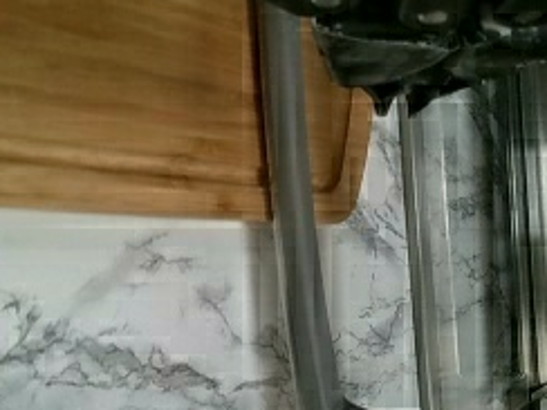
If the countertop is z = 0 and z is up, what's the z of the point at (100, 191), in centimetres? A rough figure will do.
2
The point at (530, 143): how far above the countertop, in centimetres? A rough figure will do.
3
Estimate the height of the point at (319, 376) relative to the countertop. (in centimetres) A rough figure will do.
4
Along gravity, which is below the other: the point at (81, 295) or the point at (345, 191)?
point at (81, 295)
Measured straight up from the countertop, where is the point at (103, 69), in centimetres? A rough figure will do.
2
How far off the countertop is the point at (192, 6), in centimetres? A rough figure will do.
2
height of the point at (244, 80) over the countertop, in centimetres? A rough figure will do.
2
